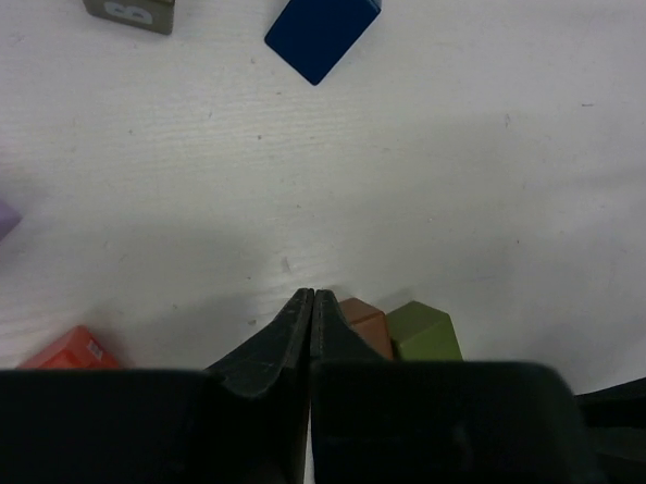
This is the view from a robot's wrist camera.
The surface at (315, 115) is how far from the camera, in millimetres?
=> 190mm
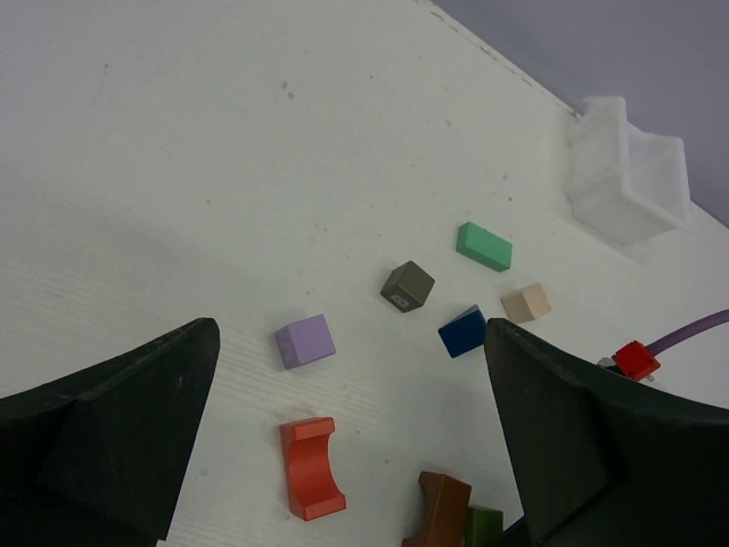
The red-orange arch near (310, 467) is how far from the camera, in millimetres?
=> 301mm
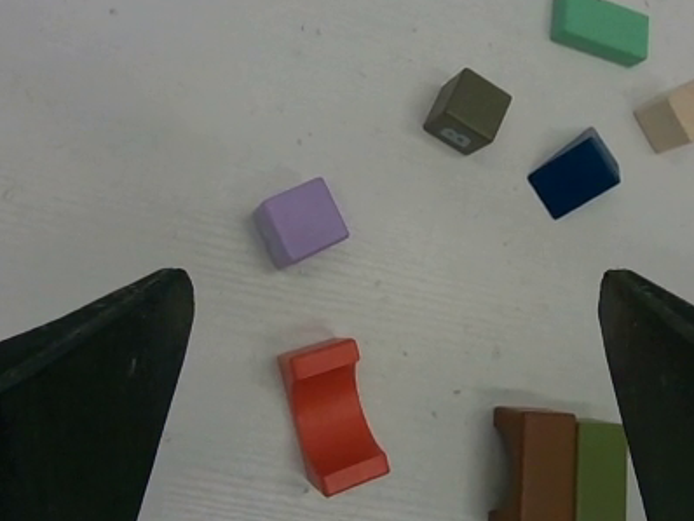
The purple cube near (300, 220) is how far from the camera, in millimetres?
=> 294mm
